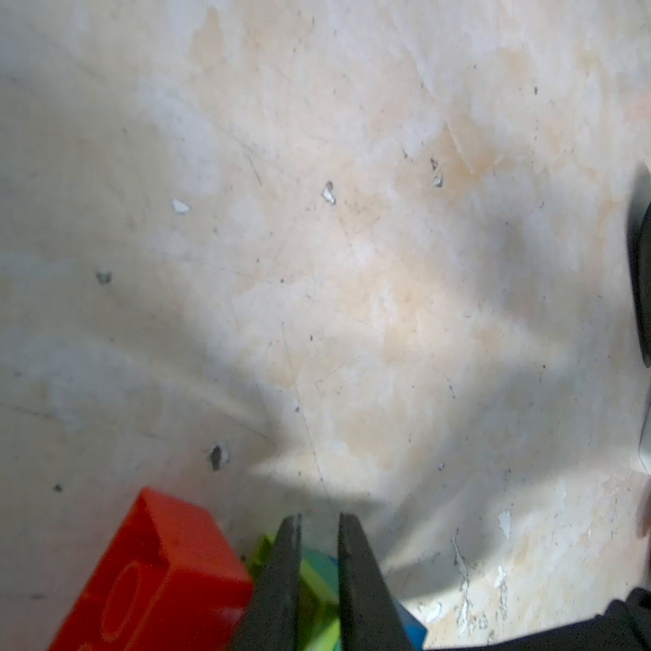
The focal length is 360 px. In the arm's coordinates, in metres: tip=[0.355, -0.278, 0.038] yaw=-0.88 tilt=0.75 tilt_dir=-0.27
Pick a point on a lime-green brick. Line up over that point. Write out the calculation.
Lime-green brick: pixel (317, 614)
Where the gripper would land: (283, 496)
Offset right in the picture ≈ -0.020 m (as if seen from straight overhead; perspective puts the point's pixel right of the landing spot)
Offset up in the picture ≈ 0.006 m (as if seen from straight overhead; perspective puts the point's pixel below the landing spot)
Picture right, in the arm's axes = (cos(yaw), sin(yaw)) = (cos(-0.88), sin(-0.88)) = (0.637, -0.771)
Picture up, in the arm's axes = (-sin(yaw), cos(yaw)) = (0.771, 0.637)
Move = offset right · picture right + offset up · picture up = -0.020 · (0.637, -0.771) + 0.006 · (0.771, 0.637) = (-0.008, 0.019) m
New position = tip + move = (0.355, -0.278) + (-0.008, 0.019) = (0.347, -0.259) m
Length of the move = √((-0.008)² + 0.019²) = 0.021 m
Lined up already (within 0.02 m)? 0.021 ≥ 0.02, so no
